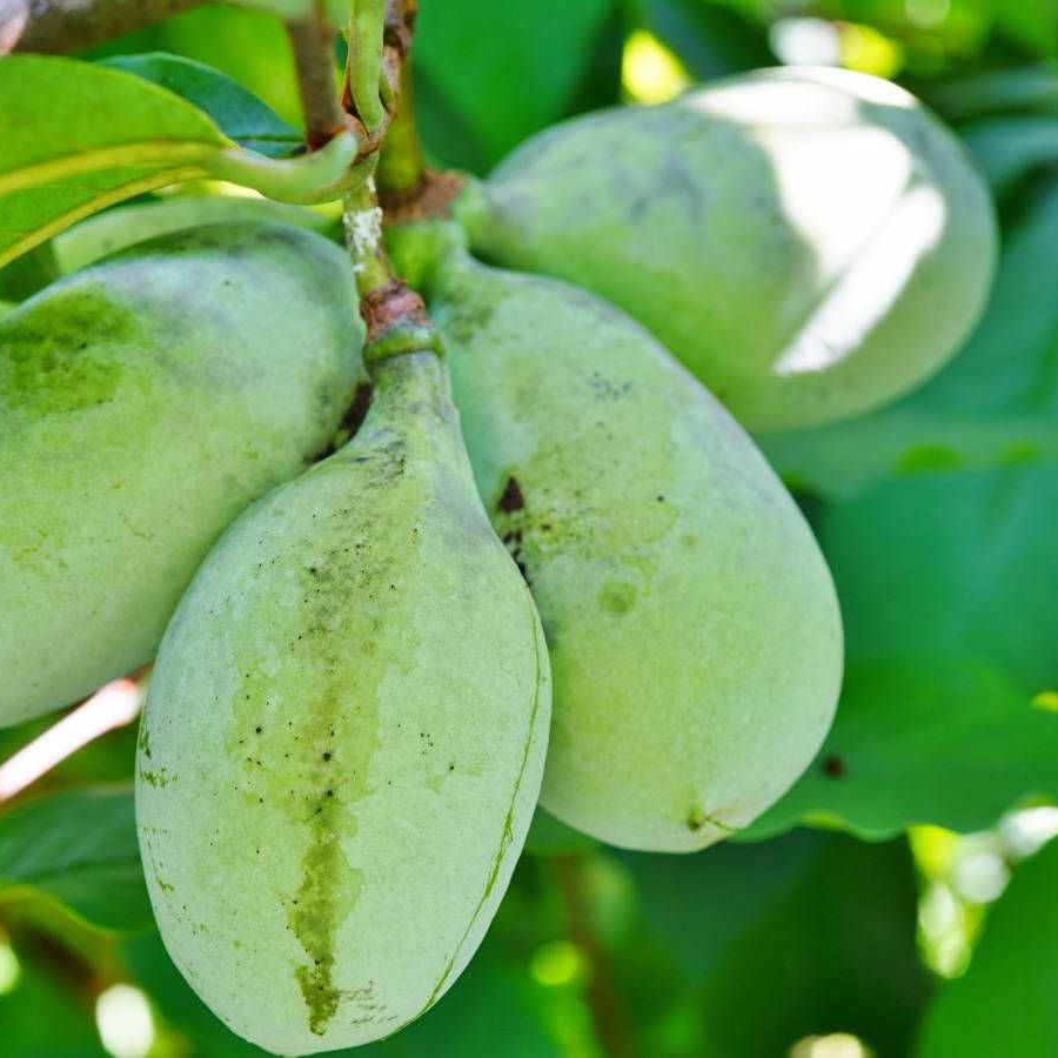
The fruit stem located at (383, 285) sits 302 mm from the camera.
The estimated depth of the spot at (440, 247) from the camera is 330 mm.
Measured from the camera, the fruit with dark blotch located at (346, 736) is 260 mm away.
